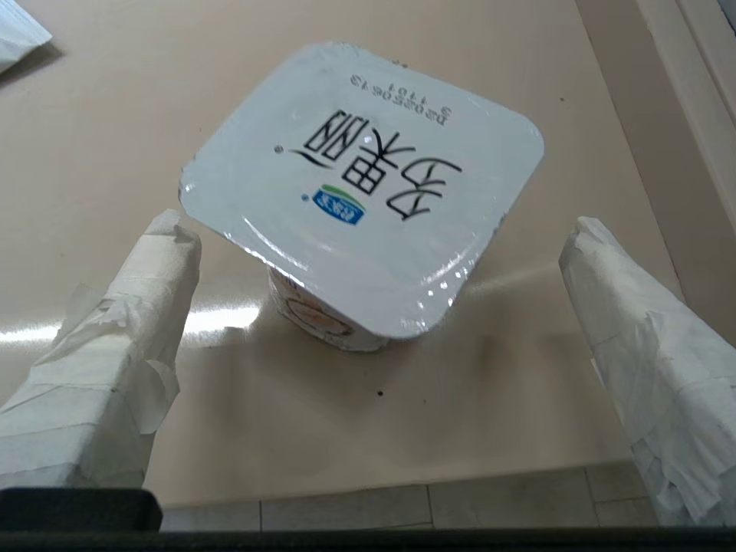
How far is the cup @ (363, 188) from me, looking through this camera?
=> That's 4.0 in.
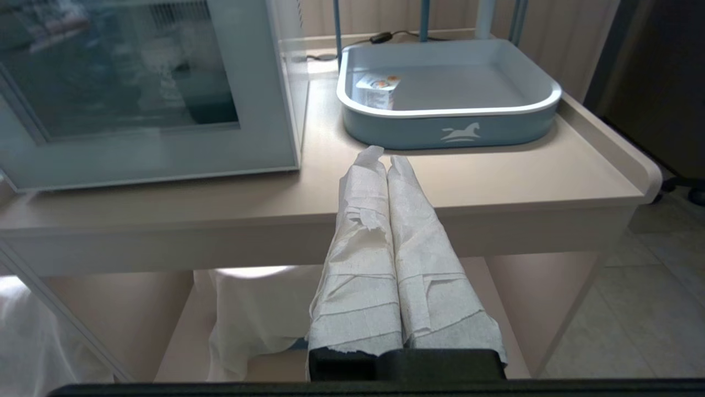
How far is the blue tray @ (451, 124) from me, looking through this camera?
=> That's 20.1 in.
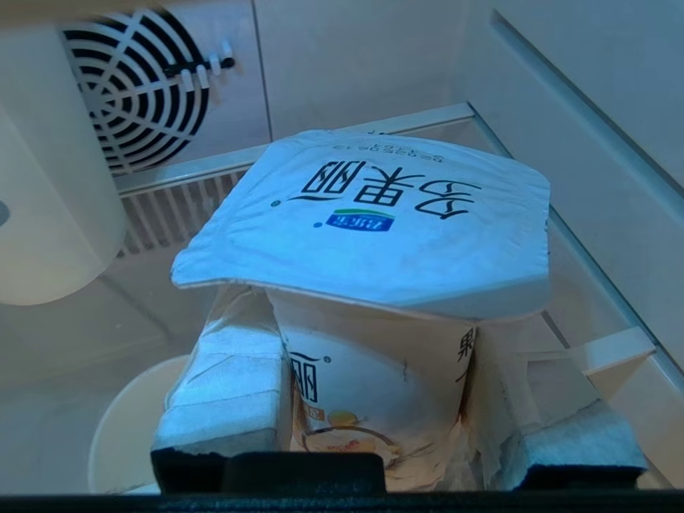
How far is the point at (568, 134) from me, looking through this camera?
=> That's 12.1 in.
